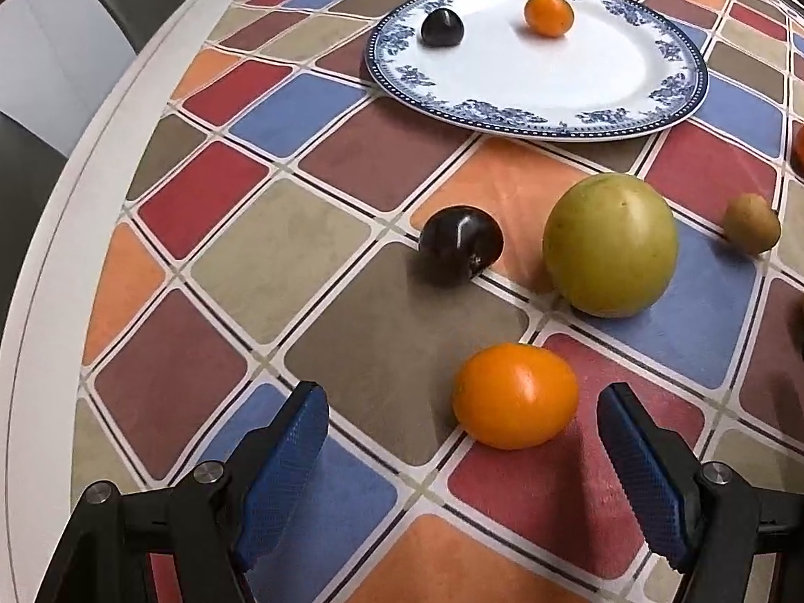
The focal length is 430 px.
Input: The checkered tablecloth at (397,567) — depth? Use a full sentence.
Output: The checkered tablecloth at (397,567) lies at roughly 0.111 m from the camera.
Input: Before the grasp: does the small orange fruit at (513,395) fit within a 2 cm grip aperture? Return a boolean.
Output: False
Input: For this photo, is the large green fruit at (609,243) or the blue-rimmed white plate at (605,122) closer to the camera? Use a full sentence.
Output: For the large green fruit at (609,243) versus the blue-rimmed white plate at (605,122), closer to the camera is the large green fruit.
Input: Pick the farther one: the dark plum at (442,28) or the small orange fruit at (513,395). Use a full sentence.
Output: Of the pair the dark plum at (442,28) and the small orange fruit at (513,395), the one farther out is the dark plum.
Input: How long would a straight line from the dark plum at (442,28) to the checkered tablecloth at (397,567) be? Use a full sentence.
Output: A straight line from the dark plum at (442,28) to the checkered tablecloth at (397,567) would be 0.281 m long.
